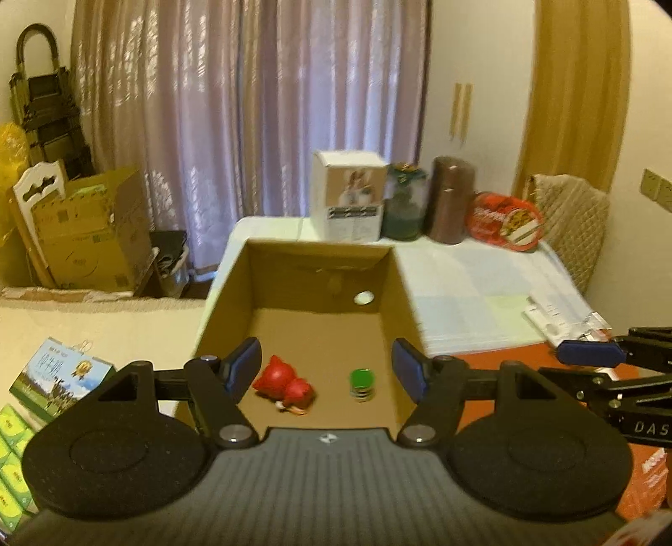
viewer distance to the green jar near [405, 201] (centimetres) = 66.9
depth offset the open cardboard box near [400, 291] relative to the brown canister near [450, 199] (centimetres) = -29.2
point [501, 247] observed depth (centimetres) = 72.1
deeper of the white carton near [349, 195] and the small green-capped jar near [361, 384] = white carton
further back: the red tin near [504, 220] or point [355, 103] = point [355, 103]
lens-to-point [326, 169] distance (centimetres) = 58.7
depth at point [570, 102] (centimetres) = 62.1
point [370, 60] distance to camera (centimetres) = 122.5
